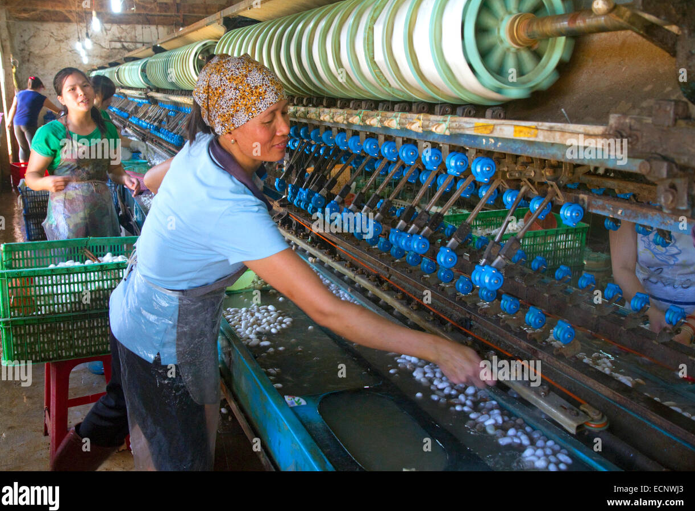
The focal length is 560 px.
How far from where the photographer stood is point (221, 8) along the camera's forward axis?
13214 mm

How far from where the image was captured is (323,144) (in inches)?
144

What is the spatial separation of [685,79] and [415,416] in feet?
4.31

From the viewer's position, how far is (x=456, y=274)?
252 centimetres

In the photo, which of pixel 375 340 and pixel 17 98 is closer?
pixel 375 340

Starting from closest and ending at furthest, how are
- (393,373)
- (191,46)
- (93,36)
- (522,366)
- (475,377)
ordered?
(475,377) < (522,366) < (393,373) < (191,46) < (93,36)

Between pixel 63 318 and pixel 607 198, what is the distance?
2306 millimetres

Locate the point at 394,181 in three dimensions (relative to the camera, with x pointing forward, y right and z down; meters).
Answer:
(6.98, 0.58, -0.94)

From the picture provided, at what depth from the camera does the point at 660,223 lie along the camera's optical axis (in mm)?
1503

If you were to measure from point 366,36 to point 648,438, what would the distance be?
1.68 metres

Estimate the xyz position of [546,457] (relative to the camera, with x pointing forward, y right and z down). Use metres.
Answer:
(1.70, 0.61, 0.61)

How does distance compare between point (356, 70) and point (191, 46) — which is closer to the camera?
point (356, 70)

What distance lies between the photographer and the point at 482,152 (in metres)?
2.06

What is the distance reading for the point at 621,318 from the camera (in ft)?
6.69

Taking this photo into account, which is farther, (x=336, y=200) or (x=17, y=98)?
(x=17, y=98)

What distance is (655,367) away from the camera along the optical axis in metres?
2.18

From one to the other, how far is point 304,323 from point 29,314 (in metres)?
1.27

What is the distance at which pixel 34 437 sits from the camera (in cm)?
304

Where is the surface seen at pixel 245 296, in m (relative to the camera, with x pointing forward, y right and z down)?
(3.30, -0.61, 0.25)

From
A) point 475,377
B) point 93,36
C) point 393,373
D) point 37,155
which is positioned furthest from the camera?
point 93,36

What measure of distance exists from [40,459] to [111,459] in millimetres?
354

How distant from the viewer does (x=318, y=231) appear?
3407 millimetres

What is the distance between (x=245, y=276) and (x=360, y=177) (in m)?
3.47
